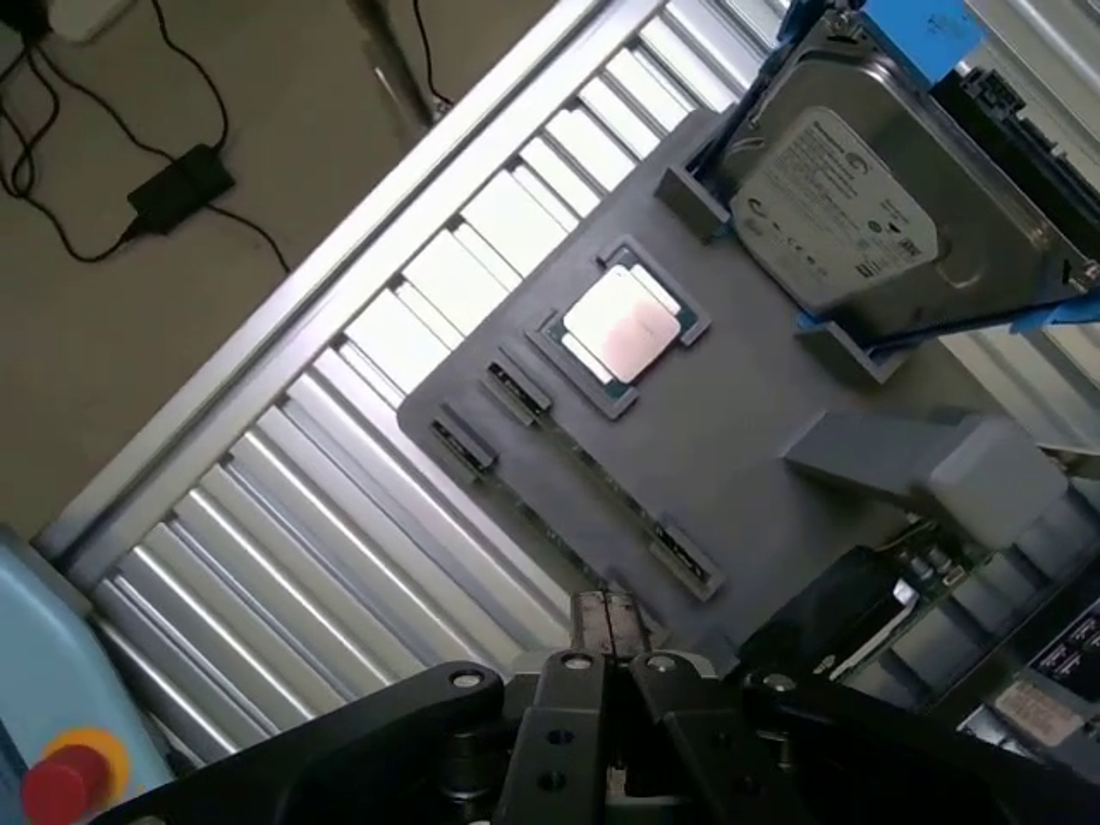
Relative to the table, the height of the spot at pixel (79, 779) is 0.060 meters.
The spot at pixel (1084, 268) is 0.153 meters above the table.
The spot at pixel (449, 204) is 0.000 meters above the table.
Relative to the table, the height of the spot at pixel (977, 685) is 0.018 meters.
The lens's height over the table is 0.324 meters.
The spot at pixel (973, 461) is 0.145 meters above the table.
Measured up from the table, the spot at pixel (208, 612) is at 0.000 meters.
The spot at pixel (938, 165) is 0.147 meters above the table.
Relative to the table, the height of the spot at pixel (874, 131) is 0.138 meters.
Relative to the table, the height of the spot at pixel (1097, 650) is 0.039 meters.
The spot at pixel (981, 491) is 0.145 meters above the table.
